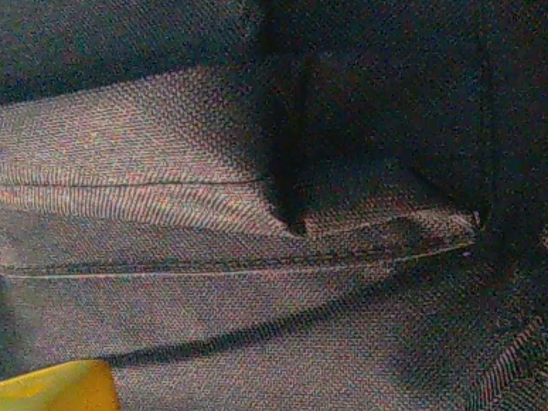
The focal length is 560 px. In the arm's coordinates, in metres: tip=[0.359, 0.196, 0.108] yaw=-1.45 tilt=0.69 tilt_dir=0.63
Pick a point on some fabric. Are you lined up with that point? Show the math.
Fabric: pixel (337, 135)
Going straight down, the gripper lands at: (430, 349)
Offset right in the picture ≈ -0.015 m
Offset up in the picture ≈ 0.049 m
Picture right, in the arm's axes = (cos(yaw), sin(yaw)) = (cos(-1.45), sin(-1.45)) = (0.121, -0.993)
Picture up, in the arm's axes = (-sin(yaw), cos(yaw)) = (0.993, 0.121)
Move = offset right × picture right + offset up × picture up = -0.015 × (0.121, -0.993) + 0.049 × (0.993, 0.121) = (0.047, 0.021) m
New position = tip + move = (0.359, 0.196) + (0.047, 0.021) = (0.406, 0.217) m
Distance to move = √(0.047² + 0.021²) = 0.051 m
Lined up (within 0.02 m)? 0.051 ≥ 0.02, so no
